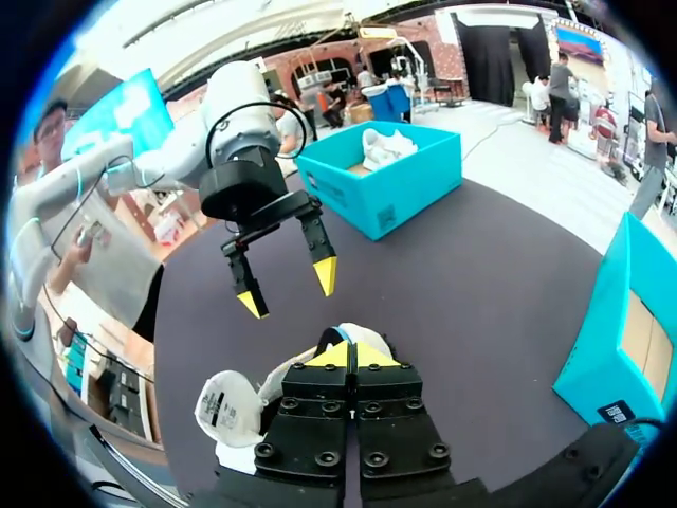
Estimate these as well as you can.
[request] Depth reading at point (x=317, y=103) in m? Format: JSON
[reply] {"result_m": 4.04}
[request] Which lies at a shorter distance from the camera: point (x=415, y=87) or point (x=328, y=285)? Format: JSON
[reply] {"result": "point (x=328, y=285)"}
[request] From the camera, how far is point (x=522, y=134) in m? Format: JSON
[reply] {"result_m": 2.55}
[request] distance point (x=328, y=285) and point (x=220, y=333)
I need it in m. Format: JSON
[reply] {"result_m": 0.32}
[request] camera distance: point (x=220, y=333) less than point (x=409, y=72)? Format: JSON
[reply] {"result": true}
